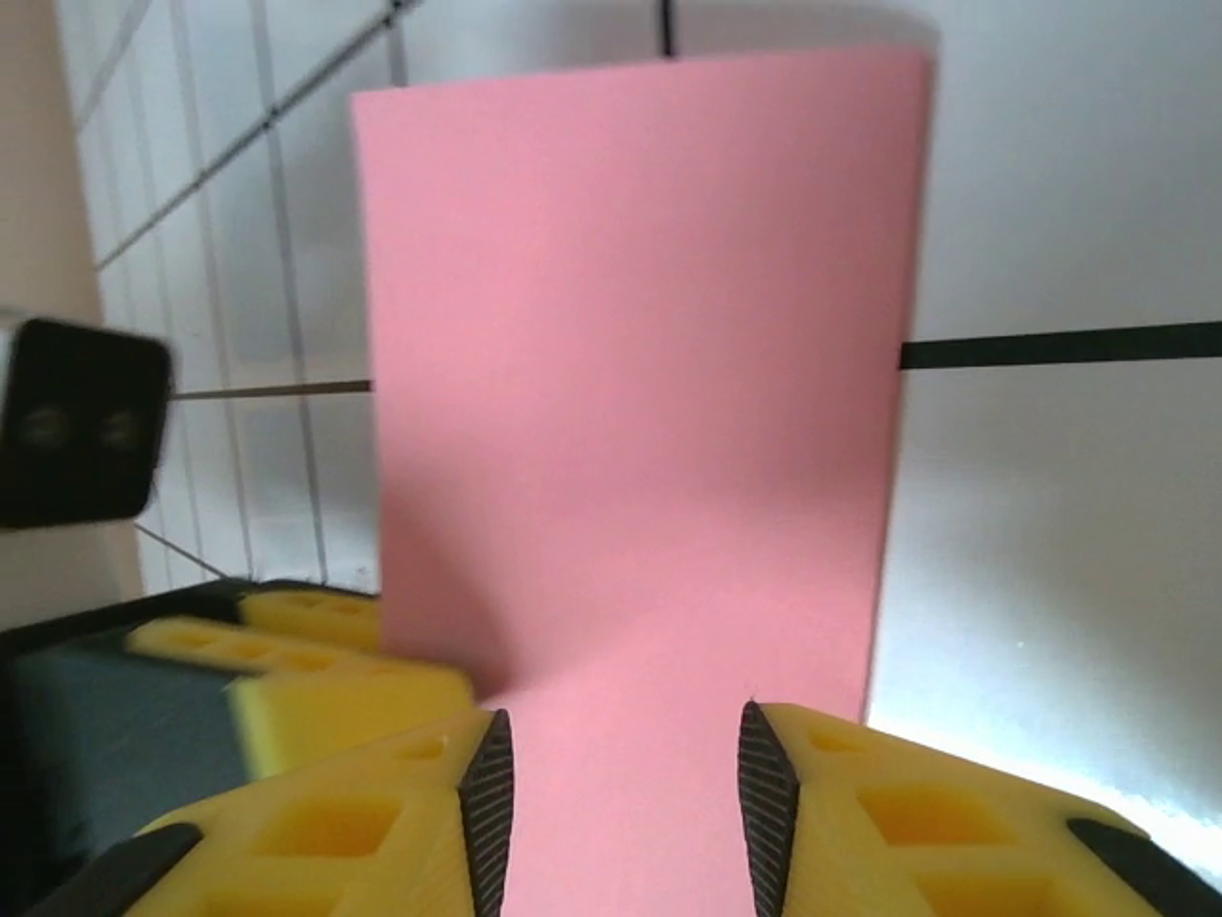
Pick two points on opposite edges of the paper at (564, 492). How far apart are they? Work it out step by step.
Real size: about 9.3 cm
Edge pixels: (381, 501), (890, 478)
Size in the image = sqrt((890 - 381)^2 + (501 - 478)^2) = 510 px
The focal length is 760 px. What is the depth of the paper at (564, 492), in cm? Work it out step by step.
Distance = focal length * real size / size in the image = 760 * 9.3 / 510 = 13.9 cm
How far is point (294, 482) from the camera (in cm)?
31.1
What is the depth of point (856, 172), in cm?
11.0
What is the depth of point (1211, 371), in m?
0.084
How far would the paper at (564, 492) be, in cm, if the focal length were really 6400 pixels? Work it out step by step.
Distance = focal length * real size / size in the image = 6400 * 9.3 / 510 = 116.7 cm
